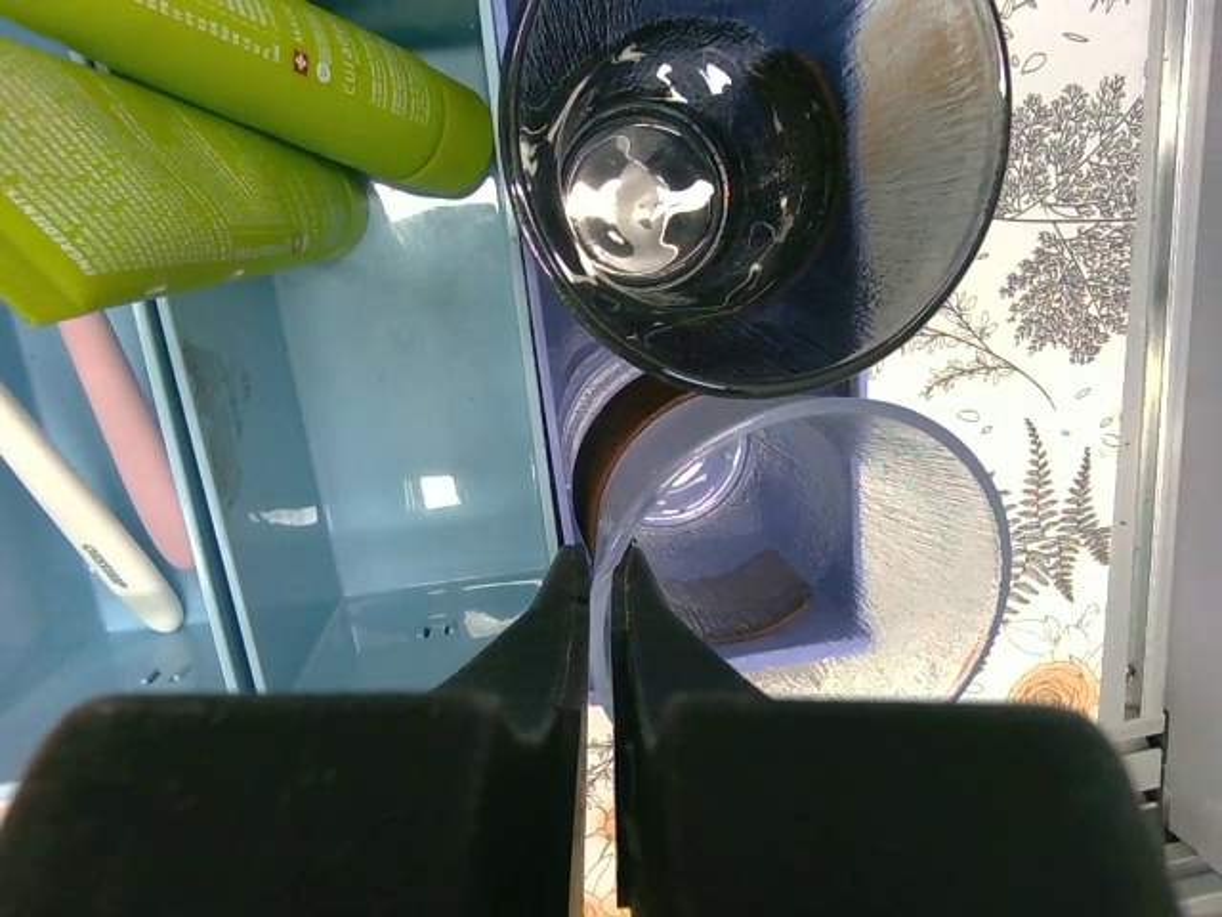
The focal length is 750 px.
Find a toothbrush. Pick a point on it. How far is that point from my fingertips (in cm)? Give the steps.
Where the fingertips would meet: at (604, 563), depth ~ 14.9 cm
Toothbrush: at (41, 467), depth ~ 18.7 cm
Ahead = object depth - fingertip depth = 18.7 - 14.9 = 3.8 cm
Right of the fingertips ~ -14.2 cm
Down from the fingertips ~ -1.9 cm
Total distance = sqrt(ahead**2 + right**2 + down**2) = sqrt(3.8**2 + (-14.2)**2 + (-1.9)**2) = 14.8 cm
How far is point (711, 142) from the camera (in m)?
0.204
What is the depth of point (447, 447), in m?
0.233
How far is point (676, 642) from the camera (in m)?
0.095
